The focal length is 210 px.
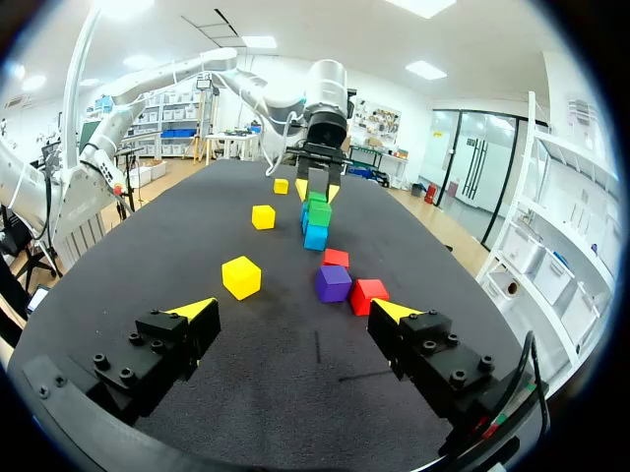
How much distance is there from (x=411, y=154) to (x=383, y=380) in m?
5.45

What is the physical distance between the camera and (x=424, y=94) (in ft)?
12.00

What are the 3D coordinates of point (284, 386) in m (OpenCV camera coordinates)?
(-0.013, 0.125, 0.129)

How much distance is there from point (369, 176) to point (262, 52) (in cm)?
378.6

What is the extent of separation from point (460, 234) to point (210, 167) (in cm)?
371.4

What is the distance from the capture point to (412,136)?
4230mm

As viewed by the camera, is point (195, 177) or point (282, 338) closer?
point (282, 338)

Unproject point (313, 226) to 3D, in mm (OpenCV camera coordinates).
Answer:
(18, -3, 309)

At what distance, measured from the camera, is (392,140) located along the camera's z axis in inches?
170.37

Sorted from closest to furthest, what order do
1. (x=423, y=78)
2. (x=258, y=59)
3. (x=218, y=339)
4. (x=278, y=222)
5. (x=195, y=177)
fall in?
(x=218, y=339) → (x=278, y=222) → (x=195, y=177) → (x=423, y=78) → (x=258, y=59)

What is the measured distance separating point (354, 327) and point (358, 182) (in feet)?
2.22

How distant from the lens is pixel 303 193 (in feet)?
1.20

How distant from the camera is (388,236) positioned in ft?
1.32

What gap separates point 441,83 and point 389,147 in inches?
83.92

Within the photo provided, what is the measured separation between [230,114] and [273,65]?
1.50m

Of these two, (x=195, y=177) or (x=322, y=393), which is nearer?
(x=322, y=393)

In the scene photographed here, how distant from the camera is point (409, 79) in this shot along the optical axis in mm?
3175

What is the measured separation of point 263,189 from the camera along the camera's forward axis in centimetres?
52.4

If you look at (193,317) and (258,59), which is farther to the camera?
(258,59)

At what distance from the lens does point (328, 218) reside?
308 millimetres

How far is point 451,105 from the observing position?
3168 millimetres

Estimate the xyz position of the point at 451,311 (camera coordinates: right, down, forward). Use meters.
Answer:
(0.215, 0.118, 0.223)

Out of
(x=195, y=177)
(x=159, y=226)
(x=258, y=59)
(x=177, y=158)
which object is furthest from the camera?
(x=177, y=158)
